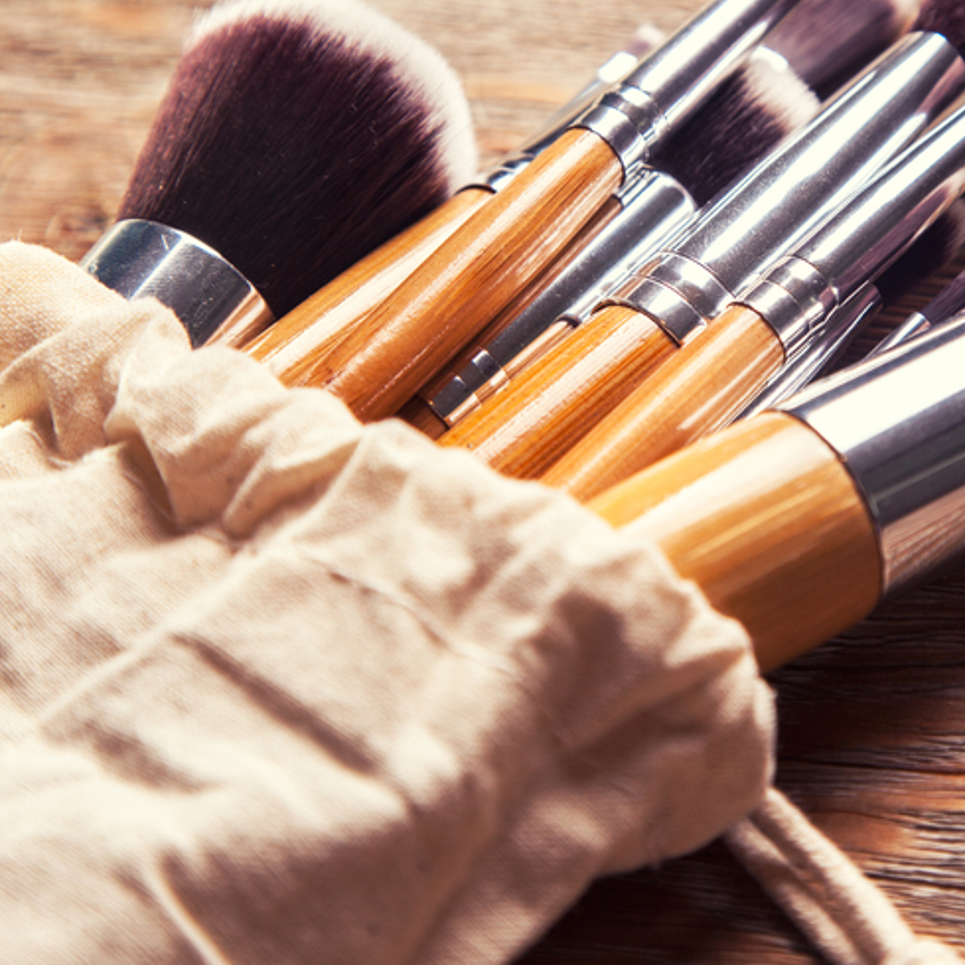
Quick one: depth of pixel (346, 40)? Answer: ~8.7 in
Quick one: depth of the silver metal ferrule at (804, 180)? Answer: ~8.7 in
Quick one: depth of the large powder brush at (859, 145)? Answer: ~8.9 in
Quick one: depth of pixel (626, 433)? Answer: ~7.7 in
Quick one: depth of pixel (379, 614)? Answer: ~6.9 in
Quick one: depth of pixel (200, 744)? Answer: ~6.8 in
